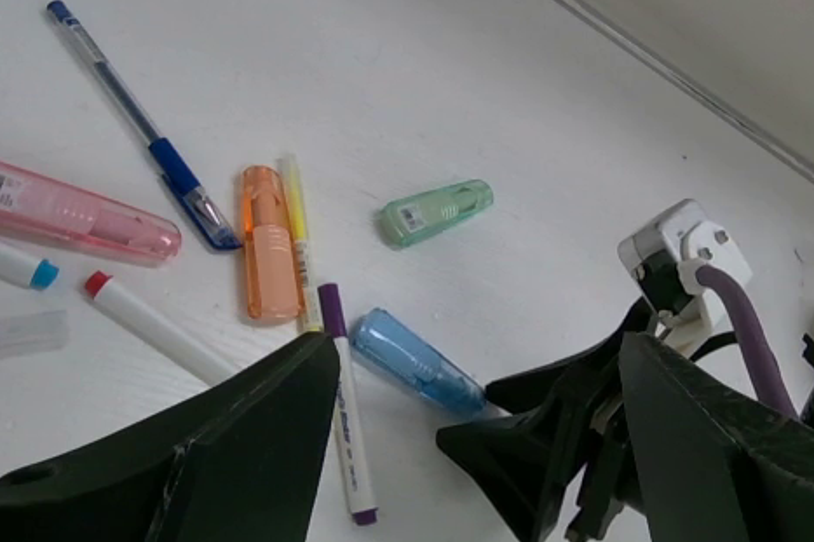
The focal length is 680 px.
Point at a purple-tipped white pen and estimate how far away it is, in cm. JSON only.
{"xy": [345, 422], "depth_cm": 33.8}
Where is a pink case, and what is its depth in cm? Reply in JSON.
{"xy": [4, 199], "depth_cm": 27.9}
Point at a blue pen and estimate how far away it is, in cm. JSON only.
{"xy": [178, 175], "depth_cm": 33.2}
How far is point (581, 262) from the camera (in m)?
0.49
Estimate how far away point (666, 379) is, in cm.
11.1
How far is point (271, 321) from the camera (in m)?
0.34
